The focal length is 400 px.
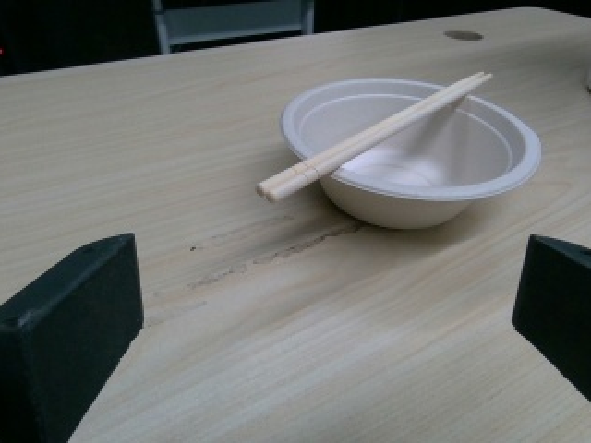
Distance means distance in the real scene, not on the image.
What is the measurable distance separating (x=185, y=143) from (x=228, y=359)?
0.18m

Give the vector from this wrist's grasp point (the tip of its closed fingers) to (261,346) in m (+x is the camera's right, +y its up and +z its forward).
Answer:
(-0.022, -0.043, 0.048)

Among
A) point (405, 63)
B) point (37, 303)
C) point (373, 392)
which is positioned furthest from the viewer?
point (405, 63)

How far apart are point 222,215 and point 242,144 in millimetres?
80

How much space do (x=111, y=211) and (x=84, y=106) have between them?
15.8cm

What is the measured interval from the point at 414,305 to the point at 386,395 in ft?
0.15

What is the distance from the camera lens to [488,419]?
14.0 cm

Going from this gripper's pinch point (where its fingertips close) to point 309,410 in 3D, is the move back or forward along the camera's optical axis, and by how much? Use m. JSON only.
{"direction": "forward", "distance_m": 0.029}

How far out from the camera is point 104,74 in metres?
0.39

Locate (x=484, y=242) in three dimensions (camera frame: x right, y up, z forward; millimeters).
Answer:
(100, -11, 212)

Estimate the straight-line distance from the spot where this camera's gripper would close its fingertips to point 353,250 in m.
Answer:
0.10

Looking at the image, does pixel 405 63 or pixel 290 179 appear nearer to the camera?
pixel 290 179

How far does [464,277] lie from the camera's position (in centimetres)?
19.2

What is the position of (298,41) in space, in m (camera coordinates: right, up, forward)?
(0.003, 0.217, 0.483)

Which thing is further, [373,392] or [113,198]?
[113,198]

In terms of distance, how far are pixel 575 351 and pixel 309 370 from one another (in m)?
0.10

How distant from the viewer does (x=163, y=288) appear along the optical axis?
0.18 meters

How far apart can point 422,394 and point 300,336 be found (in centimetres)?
5.1

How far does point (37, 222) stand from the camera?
0.22 m

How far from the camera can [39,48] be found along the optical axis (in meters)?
1.66

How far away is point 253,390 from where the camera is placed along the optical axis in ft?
0.48

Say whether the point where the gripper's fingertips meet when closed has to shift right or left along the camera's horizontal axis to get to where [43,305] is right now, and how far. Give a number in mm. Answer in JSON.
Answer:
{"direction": "left", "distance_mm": 46}

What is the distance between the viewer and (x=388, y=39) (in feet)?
1.64

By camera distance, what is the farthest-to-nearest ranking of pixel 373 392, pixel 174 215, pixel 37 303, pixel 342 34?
1. pixel 342 34
2. pixel 174 215
3. pixel 373 392
4. pixel 37 303

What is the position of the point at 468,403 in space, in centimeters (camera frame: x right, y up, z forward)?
(6.3, -6.6, 14.5)

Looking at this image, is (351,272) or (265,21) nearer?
(351,272)

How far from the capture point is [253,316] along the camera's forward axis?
173mm
